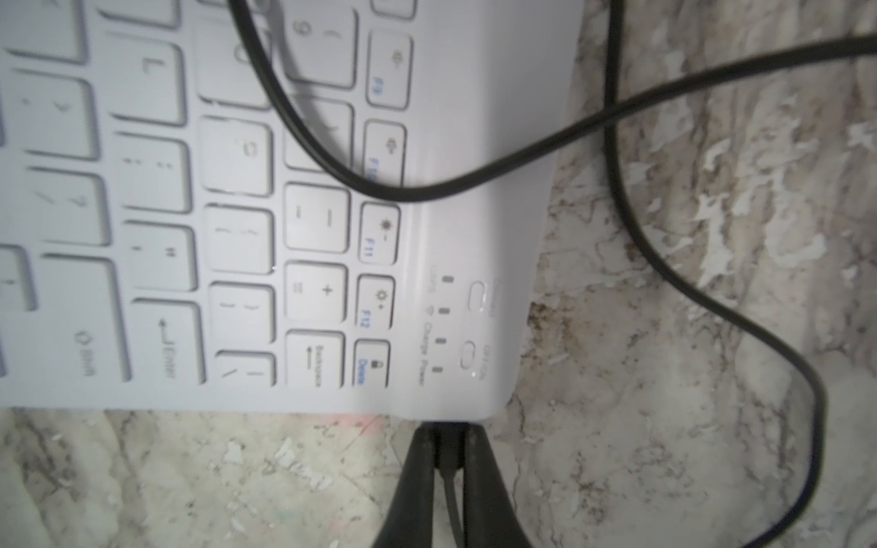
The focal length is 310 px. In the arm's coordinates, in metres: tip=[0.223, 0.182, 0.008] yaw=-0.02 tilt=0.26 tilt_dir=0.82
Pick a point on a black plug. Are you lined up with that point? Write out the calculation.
Black plug: at (449, 444)
Going straight down, the gripper lands at: (442, 447)
Error right in the picture ≈ 0.002 m
Error up in the picture ≈ 0.002 m
Picture right, in the arm's axes = (cos(yaw), sin(yaw)) = (cos(-0.02), sin(-0.02)) = (1.000, -0.020)
Picture up, in the arm's axes = (-sin(yaw), cos(yaw)) = (0.020, 1.000)
Move = error right × picture right + error up × picture up = 0.002 × (1.000, -0.020) + 0.002 × (0.020, 1.000) = (0.002, 0.002) m
Target = tip + move = (0.223, 0.182) + (0.002, 0.002) = (0.225, 0.184) m
Length of the move = √(0.002² + 0.002²) = 0.003 m
Lined up (within 0.02 m)? 0.003 < 0.02, so yes
